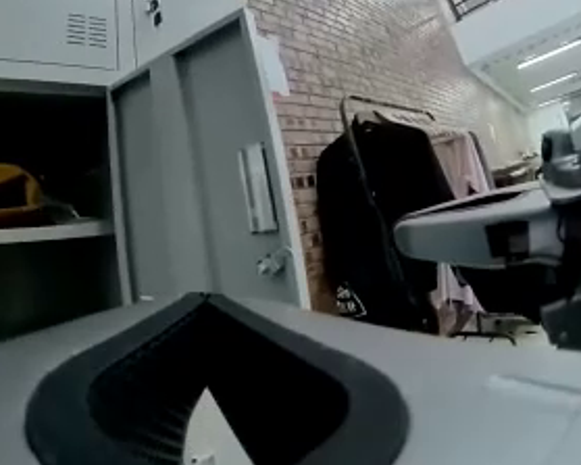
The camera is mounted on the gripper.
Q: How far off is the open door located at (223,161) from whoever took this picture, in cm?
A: 31.5 cm
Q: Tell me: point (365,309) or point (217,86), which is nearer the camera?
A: Point (217,86)
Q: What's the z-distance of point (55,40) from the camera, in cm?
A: 31.4 cm
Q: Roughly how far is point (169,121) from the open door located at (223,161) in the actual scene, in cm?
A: 9.0 cm
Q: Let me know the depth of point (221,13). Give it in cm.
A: 54.3 cm
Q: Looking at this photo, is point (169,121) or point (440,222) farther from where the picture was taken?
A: Point (169,121)
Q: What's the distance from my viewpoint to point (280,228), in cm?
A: 29.5 cm
